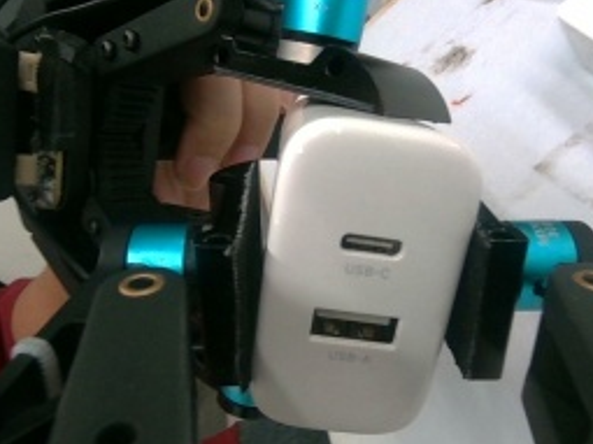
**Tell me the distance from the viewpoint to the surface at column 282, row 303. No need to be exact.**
3 in.

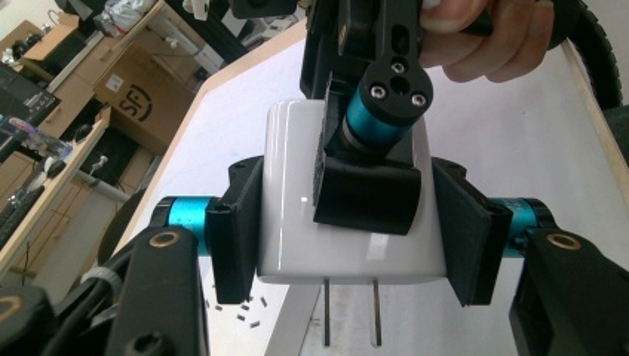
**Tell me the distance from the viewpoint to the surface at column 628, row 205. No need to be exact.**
6 in.

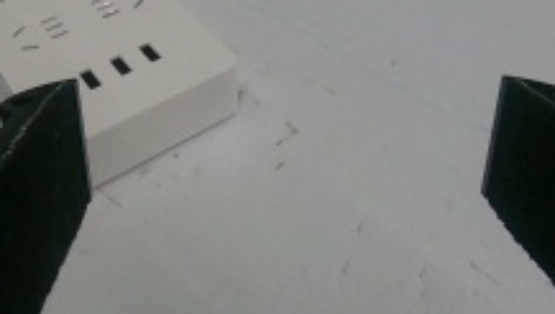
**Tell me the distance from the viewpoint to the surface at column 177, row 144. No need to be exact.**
9 in.

